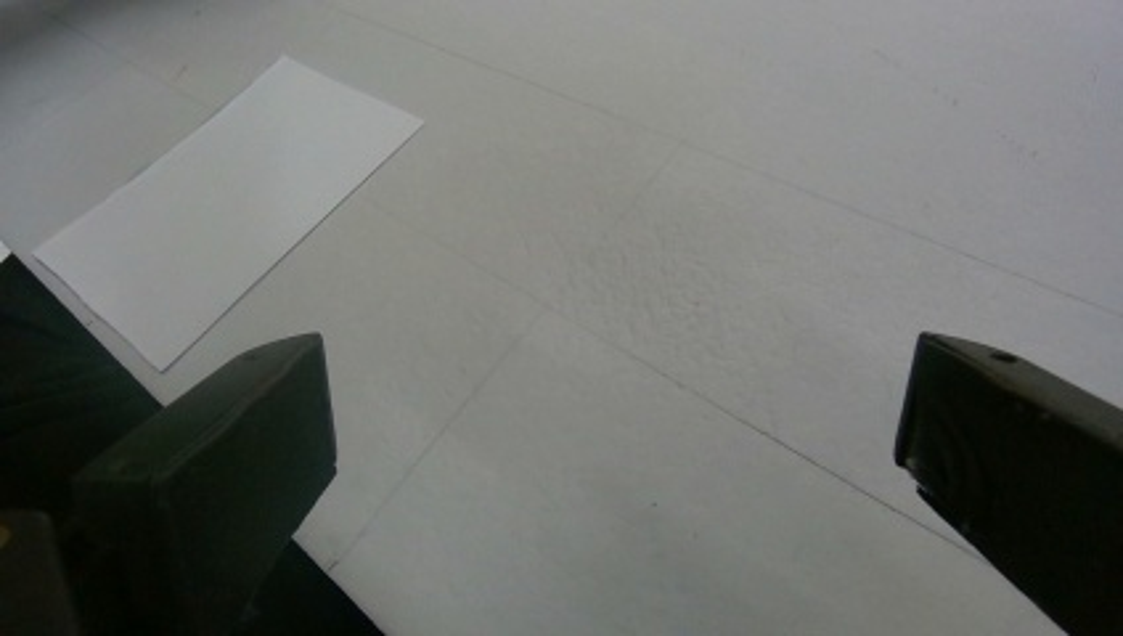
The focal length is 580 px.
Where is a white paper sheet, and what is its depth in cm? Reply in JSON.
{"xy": [170, 250], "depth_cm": 24.3}
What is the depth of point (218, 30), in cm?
32.6
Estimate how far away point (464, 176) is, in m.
0.24
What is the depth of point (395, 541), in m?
0.17
